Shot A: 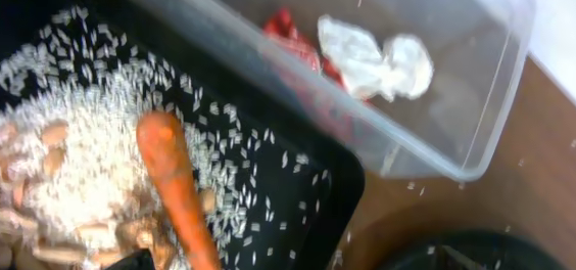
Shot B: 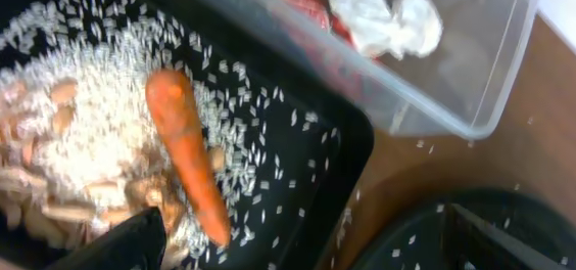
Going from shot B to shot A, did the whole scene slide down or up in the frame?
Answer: down
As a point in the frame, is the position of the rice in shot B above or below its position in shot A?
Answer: above
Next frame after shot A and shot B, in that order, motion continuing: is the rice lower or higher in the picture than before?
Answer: higher
